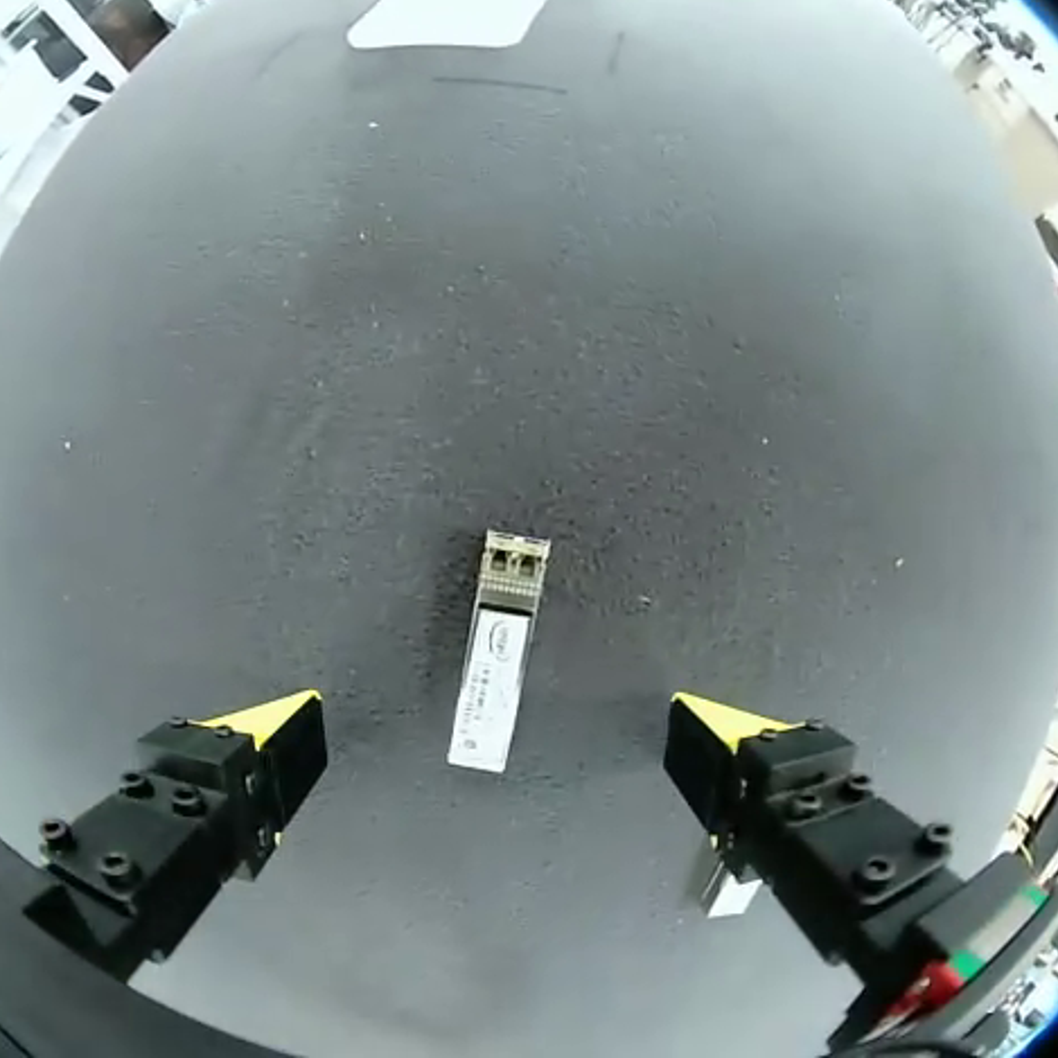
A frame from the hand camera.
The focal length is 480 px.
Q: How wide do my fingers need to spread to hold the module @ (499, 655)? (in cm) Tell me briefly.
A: Approximately 1.4 cm.
